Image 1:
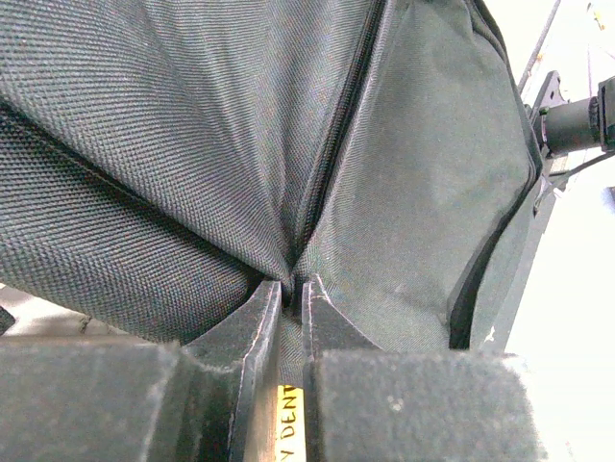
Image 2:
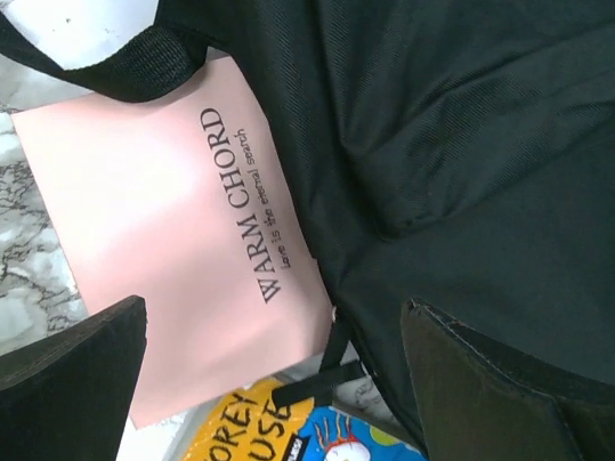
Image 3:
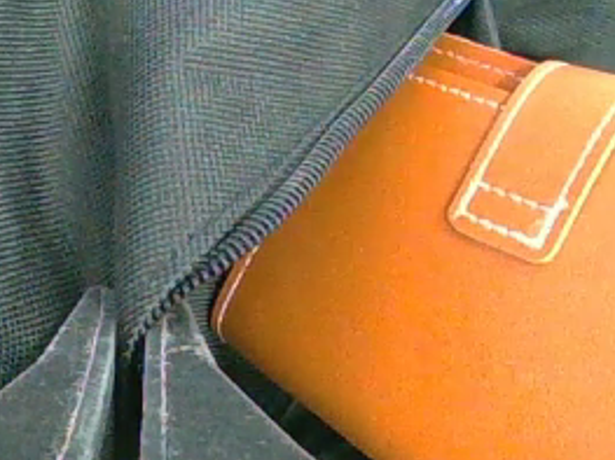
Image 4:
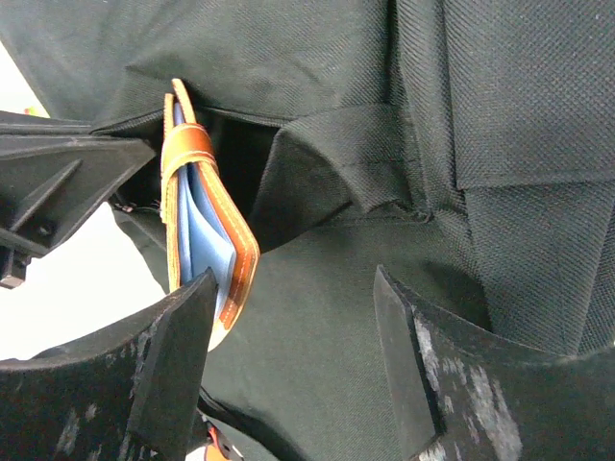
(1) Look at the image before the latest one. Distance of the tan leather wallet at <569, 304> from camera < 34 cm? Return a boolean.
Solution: true
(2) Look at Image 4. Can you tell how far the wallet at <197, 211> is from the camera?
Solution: 14.5 cm
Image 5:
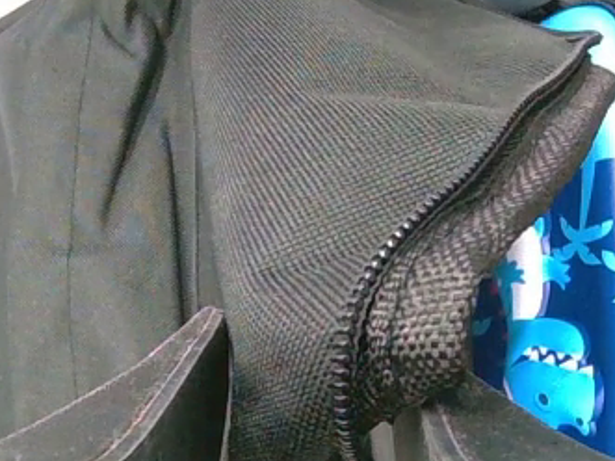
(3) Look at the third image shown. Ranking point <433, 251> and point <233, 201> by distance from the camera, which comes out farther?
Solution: point <433, 251>
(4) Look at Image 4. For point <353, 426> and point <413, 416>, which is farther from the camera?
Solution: point <353, 426>
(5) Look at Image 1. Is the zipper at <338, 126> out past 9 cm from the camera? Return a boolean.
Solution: true
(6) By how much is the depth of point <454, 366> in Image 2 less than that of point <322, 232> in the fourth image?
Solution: 9.1 cm
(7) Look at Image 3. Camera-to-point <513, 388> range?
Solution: 15.9 cm
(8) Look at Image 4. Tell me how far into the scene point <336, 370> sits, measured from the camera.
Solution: 21.8 cm
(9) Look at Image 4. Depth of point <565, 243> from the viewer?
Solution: 10.0 cm
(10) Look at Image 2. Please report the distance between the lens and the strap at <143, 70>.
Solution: 19.2 cm
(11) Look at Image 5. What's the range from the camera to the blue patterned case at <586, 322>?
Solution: 23.4 cm
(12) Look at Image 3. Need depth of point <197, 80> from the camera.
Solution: 14.2 cm
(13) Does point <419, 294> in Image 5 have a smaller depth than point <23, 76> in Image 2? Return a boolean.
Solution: true
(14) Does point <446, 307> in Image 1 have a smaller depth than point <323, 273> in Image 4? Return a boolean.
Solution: false
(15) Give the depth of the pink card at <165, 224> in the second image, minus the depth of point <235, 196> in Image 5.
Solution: 6.3 cm
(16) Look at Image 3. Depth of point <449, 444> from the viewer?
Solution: 16.2 cm
